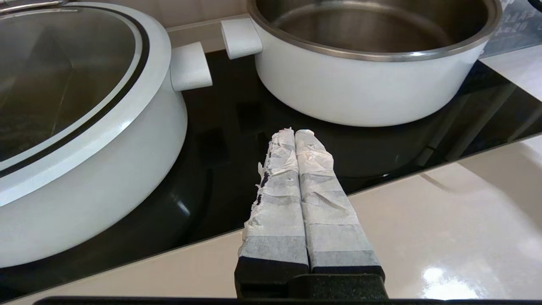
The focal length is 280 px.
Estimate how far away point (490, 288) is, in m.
0.245
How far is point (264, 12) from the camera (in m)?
0.427
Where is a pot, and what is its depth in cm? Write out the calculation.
Position in the image: (360, 93)
Endpoints: (255, 63), (474, 63)
Apparent size = 474 - 255 = 219 px
Real size ≈ 27.7 cm
Distance from the camera = focal length × real size / apparent size = 280 × 27.7 / 219 = 35.4 cm
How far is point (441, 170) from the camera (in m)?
0.327
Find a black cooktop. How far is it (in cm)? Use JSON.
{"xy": [220, 139], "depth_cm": 36.8}
